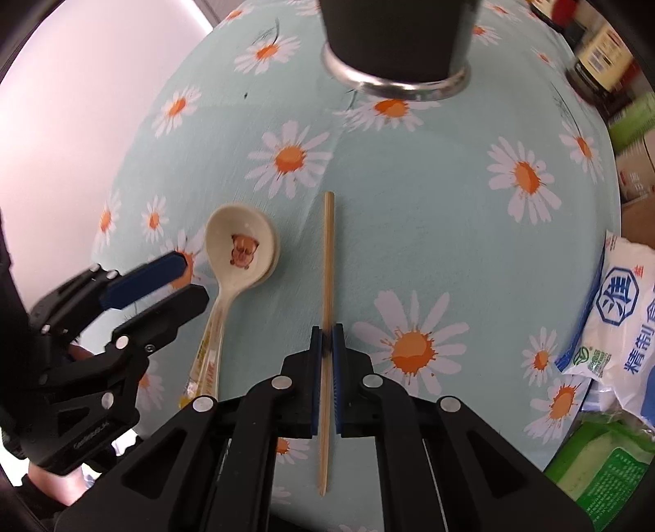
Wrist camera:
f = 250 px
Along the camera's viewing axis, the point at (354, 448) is 0.125 m out.
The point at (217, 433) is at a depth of 0.061 m.
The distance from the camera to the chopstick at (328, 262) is 0.133 m.
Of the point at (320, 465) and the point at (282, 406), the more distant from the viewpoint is the point at (320, 465).
